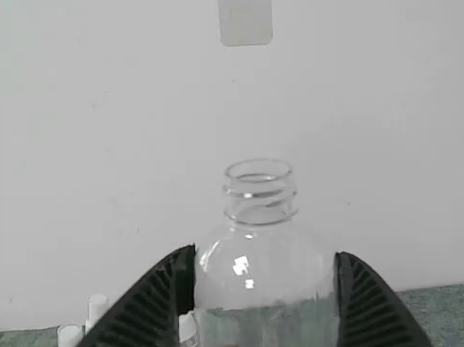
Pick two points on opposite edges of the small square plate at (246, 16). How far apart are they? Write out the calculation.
Physical size ≈ 6.1 cm
Edge pixels: (218, 18), (270, 16)
Apparent size = √((270 − 218)² + (18 − 16)²) = 52 px
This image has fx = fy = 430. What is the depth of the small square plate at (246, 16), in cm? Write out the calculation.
Distance from the camera = focal length × physical size ÷ apparent size = 430 × 6.1 ÷ 52 = 50.4 cm
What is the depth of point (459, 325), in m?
0.552
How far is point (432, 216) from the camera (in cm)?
60.4
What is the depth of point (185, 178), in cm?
56.9
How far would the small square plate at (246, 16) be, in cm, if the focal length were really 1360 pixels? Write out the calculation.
Distance from the camera = focal length × physical size ÷ apparent size = 1360 × 6.1 ÷ 52 = 159.5 cm
